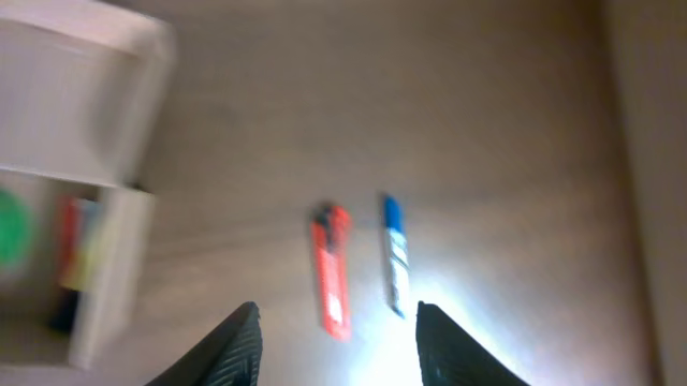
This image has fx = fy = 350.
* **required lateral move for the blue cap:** right
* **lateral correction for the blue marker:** right
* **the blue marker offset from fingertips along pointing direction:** 28.4 cm
